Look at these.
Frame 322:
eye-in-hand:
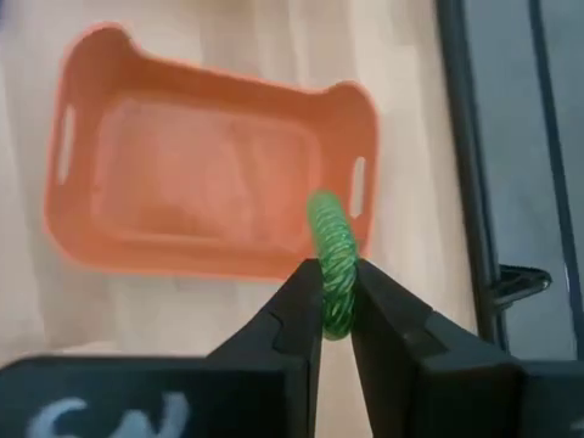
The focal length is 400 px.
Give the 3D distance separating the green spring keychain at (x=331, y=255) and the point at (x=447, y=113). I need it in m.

around 0.379 metres

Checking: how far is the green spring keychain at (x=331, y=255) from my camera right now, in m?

around 0.107 metres

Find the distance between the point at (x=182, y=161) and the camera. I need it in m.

around 0.318 metres

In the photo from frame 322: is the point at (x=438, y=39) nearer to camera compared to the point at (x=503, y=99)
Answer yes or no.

yes

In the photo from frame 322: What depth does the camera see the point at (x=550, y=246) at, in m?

around 1.575 metres

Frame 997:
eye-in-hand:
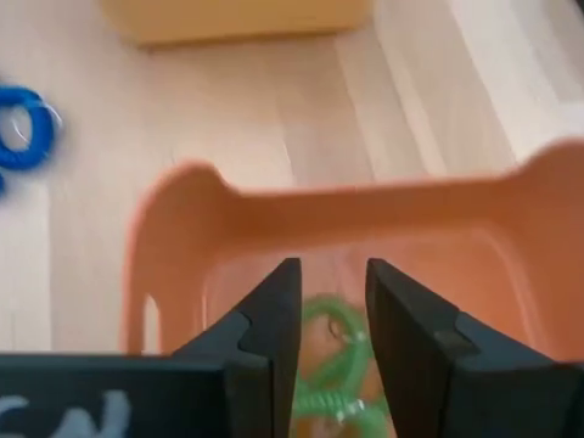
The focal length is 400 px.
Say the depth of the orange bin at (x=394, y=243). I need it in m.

around 0.230 metres

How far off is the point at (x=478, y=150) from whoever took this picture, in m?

around 0.265 metres

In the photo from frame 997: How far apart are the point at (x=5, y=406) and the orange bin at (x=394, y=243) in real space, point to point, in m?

around 0.212 metres

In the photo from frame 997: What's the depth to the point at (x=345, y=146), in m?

around 0.257 metres

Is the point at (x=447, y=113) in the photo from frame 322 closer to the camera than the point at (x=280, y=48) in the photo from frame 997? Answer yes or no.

no

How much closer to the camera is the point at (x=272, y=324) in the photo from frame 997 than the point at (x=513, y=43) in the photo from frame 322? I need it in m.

1.503 metres

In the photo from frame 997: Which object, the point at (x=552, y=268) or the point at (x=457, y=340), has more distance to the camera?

the point at (x=552, y=268)

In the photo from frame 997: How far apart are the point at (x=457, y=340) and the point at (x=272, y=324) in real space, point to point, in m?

around 0.032 metres

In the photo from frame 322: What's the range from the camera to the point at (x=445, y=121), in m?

around 0.427 metres

